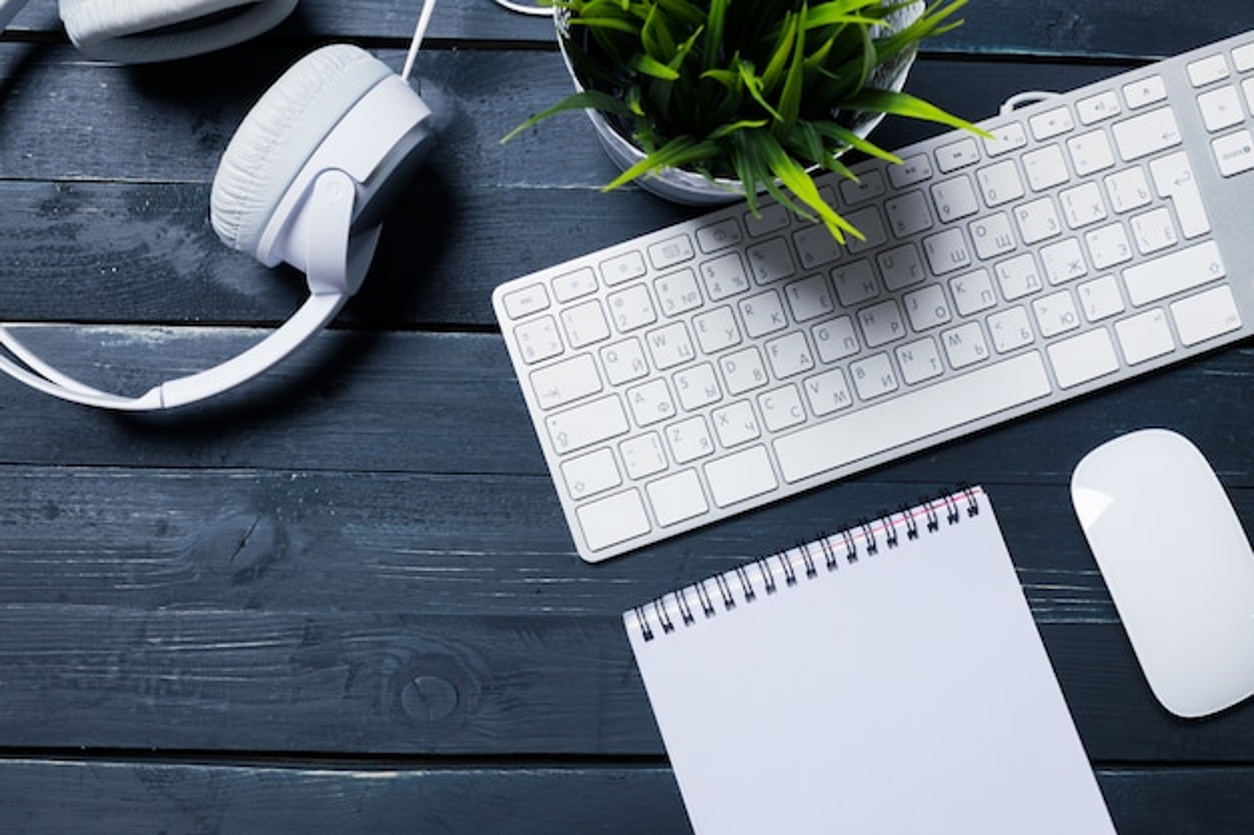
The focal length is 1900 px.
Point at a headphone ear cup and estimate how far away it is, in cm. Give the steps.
Position in the image: (285, 139)
Edge pixels: (217, 231), (355, 47)
Span in pixels = √((355 − 217)² + (231 − 47)²) = 230 px
Physical span ≈ 8.5 cm
Distance from the camera = focal length × physical span ÷ span in pixels = 1900 × 8.5 ÷ 230 = 70.2 cm
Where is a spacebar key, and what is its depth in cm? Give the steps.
Position in the image: (912, 417)
Edge pixels: (780, 463), (1044, 371)
Span in pixels = √((1044 − 780)² + (463 − 371)²) = 280 px
Physical span ≈ 10.9 cm
Distance from the camera = focal length × physical span ÷ span in pixels = 1900 × 10.9 ÷ 280 = 74.0 cm
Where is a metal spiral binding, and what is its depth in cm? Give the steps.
Position in the image: (798, 563)
Edge pixels: (630, 627), (978, 495)
Span in pixels = √((978 − 630)² + (627 − 495)²) = 372 px
Physical span ≈ 14.6 cm
Distance from the camera = focal length × physical span ÷ span in pixels = 1900 × 14.6 ÷ 372 = 74.6 cm
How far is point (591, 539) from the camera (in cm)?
73.8
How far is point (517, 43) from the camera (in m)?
0.765
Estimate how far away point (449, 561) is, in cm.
75.3
